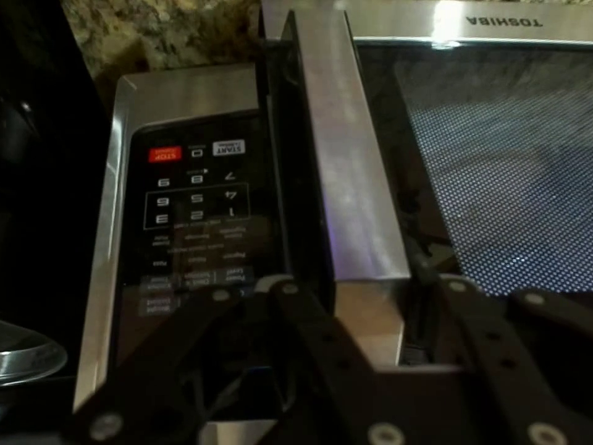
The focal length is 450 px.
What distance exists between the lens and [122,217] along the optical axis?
0.256 meters

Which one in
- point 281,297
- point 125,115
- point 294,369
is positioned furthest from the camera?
point 125,115

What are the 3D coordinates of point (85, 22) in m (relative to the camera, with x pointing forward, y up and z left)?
(0.299, 0.134, 0.142)

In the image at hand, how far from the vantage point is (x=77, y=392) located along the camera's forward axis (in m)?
0.209

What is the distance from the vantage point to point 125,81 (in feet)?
1.049

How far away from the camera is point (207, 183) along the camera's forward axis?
10.51 inches

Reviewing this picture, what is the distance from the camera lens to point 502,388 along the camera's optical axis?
82 mm

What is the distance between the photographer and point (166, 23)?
30.7 centimetres

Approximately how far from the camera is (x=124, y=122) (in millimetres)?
296

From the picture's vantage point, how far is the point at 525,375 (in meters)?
0.087

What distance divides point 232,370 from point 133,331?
0.122 meters

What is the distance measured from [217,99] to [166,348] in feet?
0.765

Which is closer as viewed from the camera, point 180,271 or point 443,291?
point 443,291

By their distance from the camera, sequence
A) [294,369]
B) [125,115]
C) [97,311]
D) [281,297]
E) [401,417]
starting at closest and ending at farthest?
[401,417] → [294,369] → [281,297] → [97,311] → [125,115]

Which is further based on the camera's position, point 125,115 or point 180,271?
point 125,115

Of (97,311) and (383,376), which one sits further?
(97,311)

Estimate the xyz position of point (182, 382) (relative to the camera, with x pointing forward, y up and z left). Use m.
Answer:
(0.091, -0.033, 0.023)

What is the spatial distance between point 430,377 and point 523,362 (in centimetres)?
1.8

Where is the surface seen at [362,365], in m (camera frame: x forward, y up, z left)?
(0.089, -0.028, -0.013)

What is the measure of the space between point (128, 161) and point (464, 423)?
248mm

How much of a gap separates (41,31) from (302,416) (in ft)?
1.004

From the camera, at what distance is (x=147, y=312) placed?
22.5 centimetres

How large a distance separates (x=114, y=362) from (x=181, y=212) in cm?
8.7
